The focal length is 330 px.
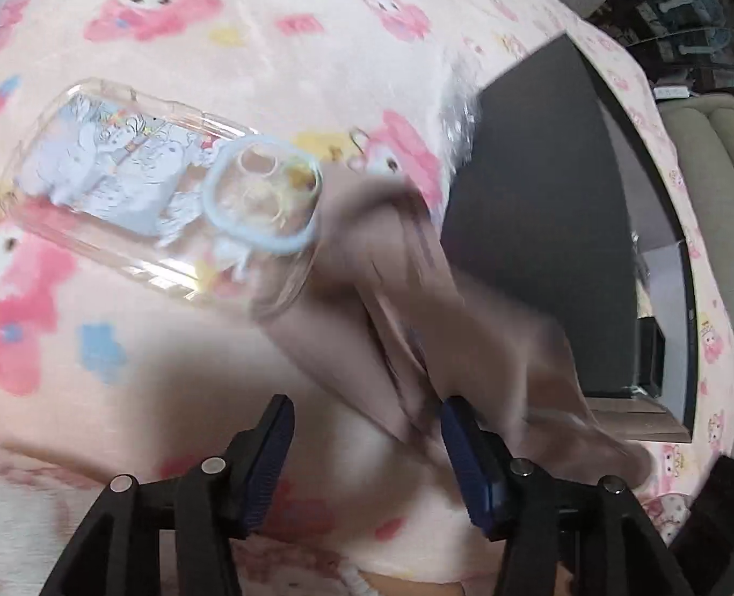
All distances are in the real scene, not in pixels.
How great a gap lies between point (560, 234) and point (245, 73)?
164 mm

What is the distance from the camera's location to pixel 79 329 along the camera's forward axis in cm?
8.5

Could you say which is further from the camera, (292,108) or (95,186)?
(292,108)

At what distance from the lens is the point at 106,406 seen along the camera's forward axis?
0.087m

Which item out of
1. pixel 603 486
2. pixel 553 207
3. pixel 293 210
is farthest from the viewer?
pixel 293 210

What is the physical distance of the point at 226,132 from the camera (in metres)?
0.125

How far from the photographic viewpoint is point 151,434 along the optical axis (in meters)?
0.095

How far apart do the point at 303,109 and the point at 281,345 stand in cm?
11.5

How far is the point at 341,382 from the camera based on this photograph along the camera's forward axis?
0.440 ft

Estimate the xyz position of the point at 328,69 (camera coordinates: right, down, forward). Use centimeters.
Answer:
(-2.1, -13.2, 15.6)

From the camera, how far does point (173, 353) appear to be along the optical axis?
0.105 metres

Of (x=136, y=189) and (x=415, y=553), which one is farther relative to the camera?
(x=415, y=553)

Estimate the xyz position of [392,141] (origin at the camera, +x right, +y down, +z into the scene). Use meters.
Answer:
(0.014, -0.087, 0.168)

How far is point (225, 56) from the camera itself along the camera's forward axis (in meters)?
0.126

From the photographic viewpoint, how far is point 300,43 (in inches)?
5.88

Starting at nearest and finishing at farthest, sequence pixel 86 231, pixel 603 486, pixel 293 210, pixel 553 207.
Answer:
pixel 603 486
pixel 86 231
pixel 553 207
pixel 293 210

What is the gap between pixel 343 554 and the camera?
0.129 meters

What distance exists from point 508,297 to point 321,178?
9.5 cm

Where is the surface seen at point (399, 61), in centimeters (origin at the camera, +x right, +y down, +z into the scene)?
(2.3, -16.5, 18.6)

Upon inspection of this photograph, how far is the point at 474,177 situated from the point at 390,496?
17.6 centimetres

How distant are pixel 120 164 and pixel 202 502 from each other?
0.126 m

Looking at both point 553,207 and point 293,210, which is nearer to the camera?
point 553,207

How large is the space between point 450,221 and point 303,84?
4.34 inches
